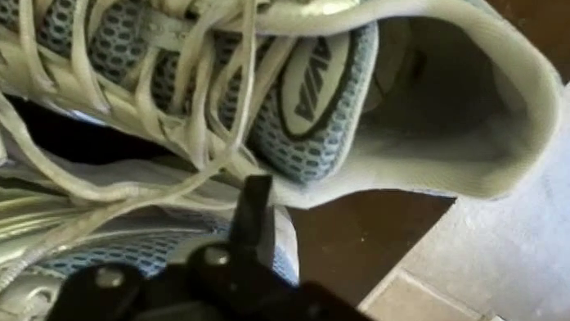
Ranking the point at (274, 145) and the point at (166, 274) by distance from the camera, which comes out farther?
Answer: the point at (274, 145)
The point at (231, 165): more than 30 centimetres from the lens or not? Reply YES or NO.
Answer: NO
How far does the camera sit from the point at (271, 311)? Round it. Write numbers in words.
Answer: nine centimetres
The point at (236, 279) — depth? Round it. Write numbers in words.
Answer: eleven centimetres
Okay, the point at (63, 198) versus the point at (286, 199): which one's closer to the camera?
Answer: the point at (286, 199)
